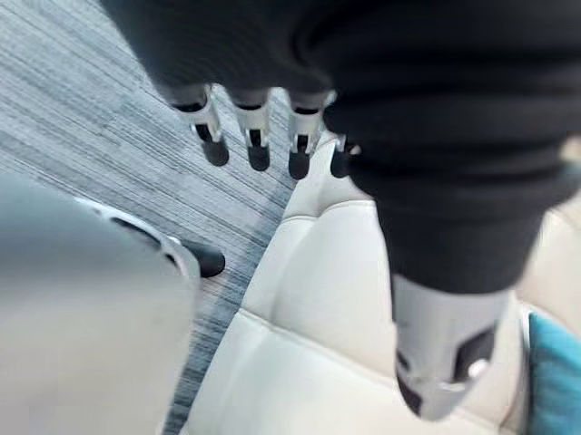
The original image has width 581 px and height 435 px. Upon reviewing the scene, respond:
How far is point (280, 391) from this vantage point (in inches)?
10.83

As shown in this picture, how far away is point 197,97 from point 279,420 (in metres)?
0.28

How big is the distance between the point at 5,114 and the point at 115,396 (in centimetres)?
58.5

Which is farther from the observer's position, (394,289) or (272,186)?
(272,186)

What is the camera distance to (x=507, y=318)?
36.2 cm

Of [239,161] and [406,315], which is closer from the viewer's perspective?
[406,315]

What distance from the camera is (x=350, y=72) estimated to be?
0.05 meters

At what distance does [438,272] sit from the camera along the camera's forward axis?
0.200 ft

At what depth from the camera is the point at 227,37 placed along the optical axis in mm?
58

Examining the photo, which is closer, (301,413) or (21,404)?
(21,404)

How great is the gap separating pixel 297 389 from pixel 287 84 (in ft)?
0.92

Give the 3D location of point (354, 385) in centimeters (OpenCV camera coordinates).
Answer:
(5.7, 15.2, 26.1)

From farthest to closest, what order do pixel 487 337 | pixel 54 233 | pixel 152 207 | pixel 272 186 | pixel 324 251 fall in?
1. pixel 272 186
2. pixel 152 207
3. pixel 324 251
4. pixel 54 233
5. pixel 487 337

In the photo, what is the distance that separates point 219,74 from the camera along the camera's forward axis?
0.07 meters

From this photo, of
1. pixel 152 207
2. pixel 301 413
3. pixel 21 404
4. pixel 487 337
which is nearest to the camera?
pixel 487 337

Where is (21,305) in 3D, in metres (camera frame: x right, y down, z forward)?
(-0.108, 0.031, 0.107)

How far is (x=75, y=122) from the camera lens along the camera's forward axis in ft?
1.64

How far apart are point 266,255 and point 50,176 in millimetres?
398

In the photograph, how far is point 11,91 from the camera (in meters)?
0.46

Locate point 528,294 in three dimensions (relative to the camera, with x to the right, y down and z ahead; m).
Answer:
(0.347, 0.101, 0.402)

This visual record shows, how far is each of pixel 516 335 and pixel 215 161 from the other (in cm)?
44.6

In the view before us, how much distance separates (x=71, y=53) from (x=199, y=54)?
0.66m

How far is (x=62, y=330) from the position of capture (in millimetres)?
116
